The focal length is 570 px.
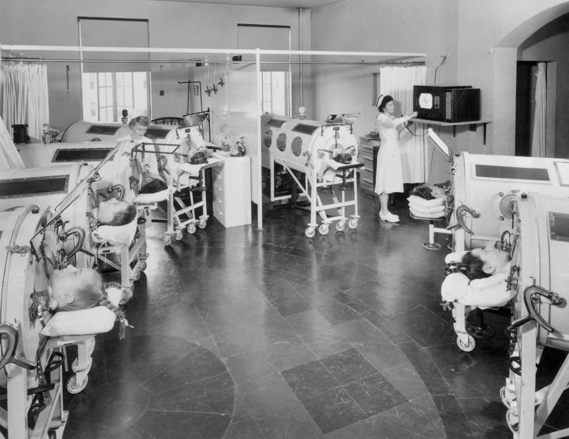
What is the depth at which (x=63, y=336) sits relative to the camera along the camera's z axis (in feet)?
8.51

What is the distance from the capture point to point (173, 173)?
6430 millimetres

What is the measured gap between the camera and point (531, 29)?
6.94 metres

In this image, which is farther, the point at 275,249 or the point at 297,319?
the point at 275,249

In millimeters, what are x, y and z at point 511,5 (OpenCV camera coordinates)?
(2740, -2586, 6848)

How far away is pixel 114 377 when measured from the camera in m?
3.70

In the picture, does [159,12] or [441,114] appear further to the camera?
[159,12]

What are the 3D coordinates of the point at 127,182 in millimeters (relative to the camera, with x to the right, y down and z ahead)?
(-1243, -295, 4477)

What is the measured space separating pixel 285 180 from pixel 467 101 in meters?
2.72

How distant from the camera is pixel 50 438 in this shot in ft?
9.65

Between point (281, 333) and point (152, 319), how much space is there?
1079 millimetres

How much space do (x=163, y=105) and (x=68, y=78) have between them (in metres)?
1.72

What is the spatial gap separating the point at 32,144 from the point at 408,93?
5.11 m

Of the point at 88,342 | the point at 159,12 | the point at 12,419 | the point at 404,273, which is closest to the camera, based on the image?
the point at 12,419

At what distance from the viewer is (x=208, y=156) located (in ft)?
22.4

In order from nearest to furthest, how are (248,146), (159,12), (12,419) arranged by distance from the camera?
(12,419)
(248,146)
(159,12)

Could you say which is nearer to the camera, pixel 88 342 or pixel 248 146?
pixel 88 342

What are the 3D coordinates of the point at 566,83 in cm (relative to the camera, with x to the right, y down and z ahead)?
(422, -204, 848)

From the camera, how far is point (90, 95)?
1037cm

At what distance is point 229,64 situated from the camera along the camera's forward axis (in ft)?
25.8

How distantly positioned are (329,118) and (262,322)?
3189mm

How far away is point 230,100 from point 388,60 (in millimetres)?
2801

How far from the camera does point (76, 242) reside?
333cm
